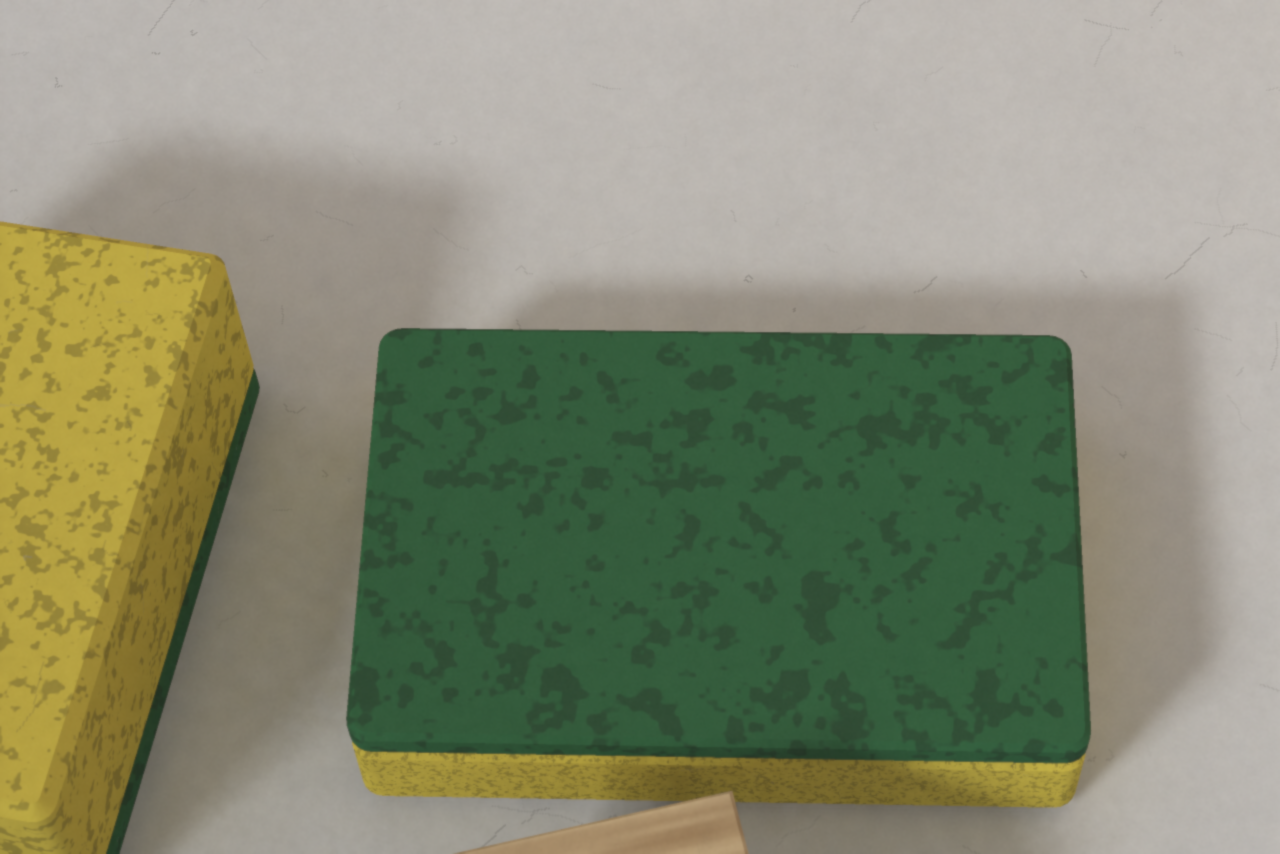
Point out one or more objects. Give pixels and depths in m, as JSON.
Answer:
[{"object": "sponge", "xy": [722, 568], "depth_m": 0.431}]

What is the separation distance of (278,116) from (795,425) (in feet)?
0.40

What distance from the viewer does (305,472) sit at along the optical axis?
0.47 meters

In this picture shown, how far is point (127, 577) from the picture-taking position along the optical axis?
0.42 metres

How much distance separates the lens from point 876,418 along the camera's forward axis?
0.44 meters

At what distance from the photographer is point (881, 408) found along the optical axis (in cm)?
44.3

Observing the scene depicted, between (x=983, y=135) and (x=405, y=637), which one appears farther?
(x=983, y=135)

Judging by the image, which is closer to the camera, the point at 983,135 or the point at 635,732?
the point at 635,732

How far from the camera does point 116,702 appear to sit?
421mm

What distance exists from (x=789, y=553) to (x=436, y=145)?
0.11 metres

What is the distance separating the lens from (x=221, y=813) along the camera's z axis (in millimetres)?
439

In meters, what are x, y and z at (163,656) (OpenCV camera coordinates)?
(-0.074, 0.036, 0.443)

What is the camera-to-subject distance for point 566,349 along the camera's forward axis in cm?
45.0

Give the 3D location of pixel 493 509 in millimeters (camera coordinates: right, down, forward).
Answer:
(-22, 13, 437)

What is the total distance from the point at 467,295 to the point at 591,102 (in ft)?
0.15

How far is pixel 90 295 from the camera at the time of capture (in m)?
0.44

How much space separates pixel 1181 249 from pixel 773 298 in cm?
7.0
